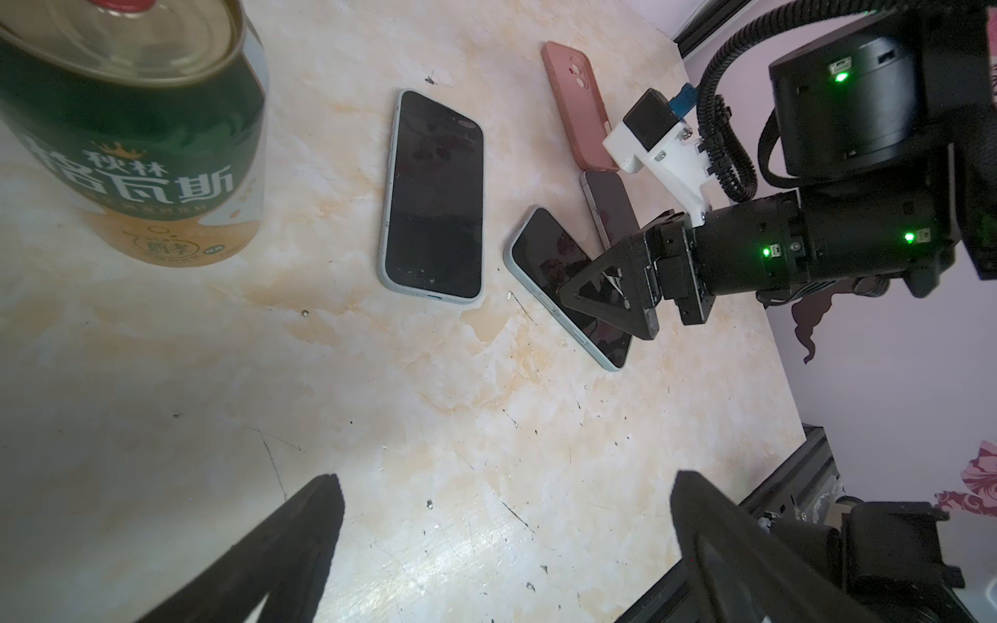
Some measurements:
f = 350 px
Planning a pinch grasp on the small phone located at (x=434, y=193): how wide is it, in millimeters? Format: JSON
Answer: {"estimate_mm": 74}
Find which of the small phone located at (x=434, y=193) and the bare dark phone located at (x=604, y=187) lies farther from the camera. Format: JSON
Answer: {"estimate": "bare dark phone"}
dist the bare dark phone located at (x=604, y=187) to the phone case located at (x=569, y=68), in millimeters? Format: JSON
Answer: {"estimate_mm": 152}
